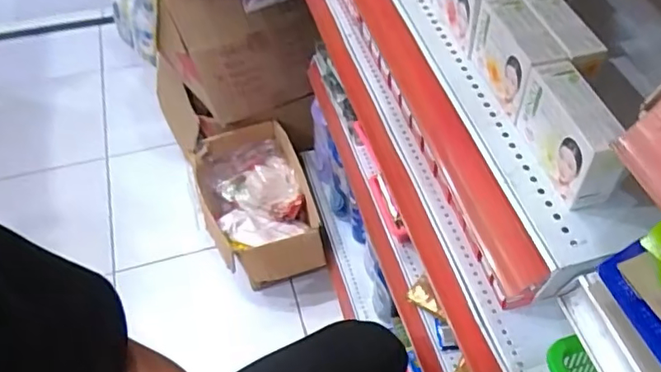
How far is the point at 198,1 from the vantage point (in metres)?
1.218

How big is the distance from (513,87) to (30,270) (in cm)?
37.1

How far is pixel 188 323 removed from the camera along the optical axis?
1347mm

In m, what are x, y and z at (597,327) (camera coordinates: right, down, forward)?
(0.181, 0.095, 0.335)

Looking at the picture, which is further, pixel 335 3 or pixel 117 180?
pixel 117 180

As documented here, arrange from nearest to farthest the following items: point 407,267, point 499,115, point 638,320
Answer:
point 638,320
point 499,115
point 407,267

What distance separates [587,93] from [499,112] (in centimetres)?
8.8

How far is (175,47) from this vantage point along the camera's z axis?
4.113ft

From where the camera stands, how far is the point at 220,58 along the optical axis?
4.257ft

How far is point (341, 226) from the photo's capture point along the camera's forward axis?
1303 millimetres

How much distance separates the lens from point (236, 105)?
55.79 inches

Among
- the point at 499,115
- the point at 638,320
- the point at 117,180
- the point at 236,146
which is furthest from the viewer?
the point at 117,180

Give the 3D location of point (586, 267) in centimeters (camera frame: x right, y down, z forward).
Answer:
(17.7, 5.6, 34.7)

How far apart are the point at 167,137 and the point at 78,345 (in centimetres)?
136.3

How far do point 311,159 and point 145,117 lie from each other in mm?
647

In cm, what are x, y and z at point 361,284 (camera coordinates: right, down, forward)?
(7.3, 22.5, 120.3)

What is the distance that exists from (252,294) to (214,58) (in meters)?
0.550

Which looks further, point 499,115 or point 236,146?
point 236,146

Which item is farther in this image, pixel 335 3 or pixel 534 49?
pixel 335 3

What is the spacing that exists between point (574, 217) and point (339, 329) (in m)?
0.444

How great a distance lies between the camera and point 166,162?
1.649 meters

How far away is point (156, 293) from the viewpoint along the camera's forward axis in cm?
138.5

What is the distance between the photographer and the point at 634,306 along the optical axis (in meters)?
0.286
